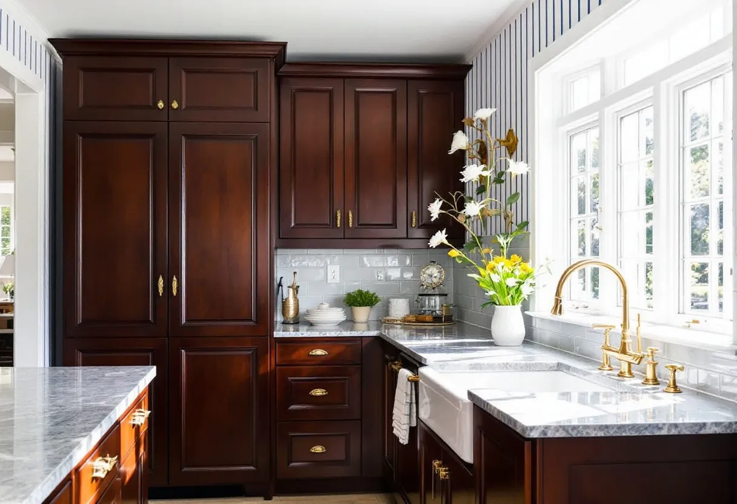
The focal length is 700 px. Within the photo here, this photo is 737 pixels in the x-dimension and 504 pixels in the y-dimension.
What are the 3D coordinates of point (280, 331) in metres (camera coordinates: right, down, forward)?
(-0.48, 0.43, 3.79)

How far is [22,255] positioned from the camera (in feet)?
12.0

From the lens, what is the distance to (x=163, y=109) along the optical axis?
3730 mm

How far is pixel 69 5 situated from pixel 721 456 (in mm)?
3266

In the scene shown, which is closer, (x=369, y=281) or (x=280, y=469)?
(x=280, y=469)

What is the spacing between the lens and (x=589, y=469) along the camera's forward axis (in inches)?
63.6

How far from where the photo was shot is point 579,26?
2680 mm

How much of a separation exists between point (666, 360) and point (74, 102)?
10.3 ft

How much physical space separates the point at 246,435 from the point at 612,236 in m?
2.16

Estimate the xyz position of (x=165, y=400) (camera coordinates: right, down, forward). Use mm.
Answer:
(-1074, 789, 3693)

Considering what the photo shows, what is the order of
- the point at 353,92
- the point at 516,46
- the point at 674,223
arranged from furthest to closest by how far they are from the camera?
the point at 353,92
the point at 516,46
the point at 674,223

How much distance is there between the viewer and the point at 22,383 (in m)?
2.13

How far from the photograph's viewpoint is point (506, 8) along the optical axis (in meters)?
3.38

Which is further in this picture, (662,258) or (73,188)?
(73,188)

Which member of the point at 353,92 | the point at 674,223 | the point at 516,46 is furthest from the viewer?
the point at 353,92

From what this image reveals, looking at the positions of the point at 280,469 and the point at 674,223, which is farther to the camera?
the point at 280,469

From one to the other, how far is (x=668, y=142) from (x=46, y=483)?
7.12 feet

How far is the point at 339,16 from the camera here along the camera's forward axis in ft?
11.5

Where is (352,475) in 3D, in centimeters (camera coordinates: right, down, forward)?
(-9, 122, 380)

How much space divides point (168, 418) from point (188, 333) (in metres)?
0.46

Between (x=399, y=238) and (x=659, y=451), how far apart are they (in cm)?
259

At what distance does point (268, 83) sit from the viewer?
3.78 meters

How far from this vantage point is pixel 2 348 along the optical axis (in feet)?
21.6
